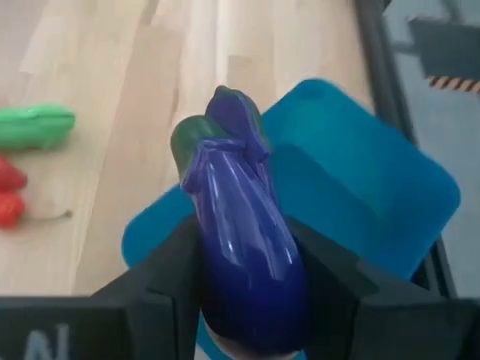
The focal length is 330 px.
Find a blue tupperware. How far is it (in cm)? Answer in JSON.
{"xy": [362, 188], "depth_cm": 26.5}
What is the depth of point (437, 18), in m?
1.87
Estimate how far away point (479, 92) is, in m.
1.66
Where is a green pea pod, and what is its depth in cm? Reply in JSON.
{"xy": [34, 128], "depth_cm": 23.7}
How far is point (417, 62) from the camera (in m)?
1.69
